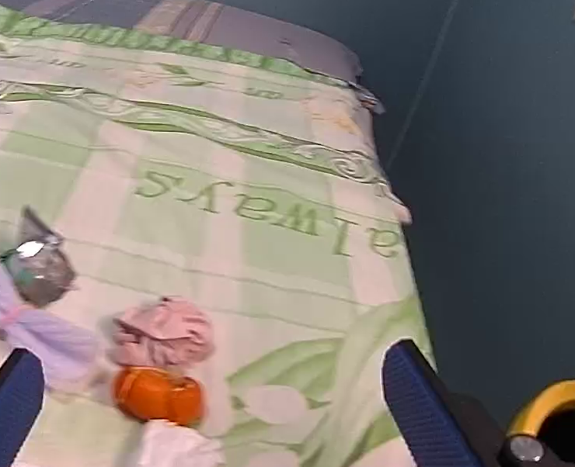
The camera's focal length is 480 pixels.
- Where in the image do you see a lilac tissue bow, and how far from the camera (in cm)?
- (13, 317), 31.7 centimetres
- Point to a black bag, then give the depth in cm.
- Not in view.
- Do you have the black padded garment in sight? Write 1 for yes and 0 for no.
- 0
- Hey, which is nearer the camera, point (562, 43) or the silver wrapper?
- The silver wrapper.
- How far is the pink crumpled wad from me, looking through this camera?
- 35.4 centimetres.
- What's the distance to point (267, 105) from the camera position?
- 81.1 centimetres.
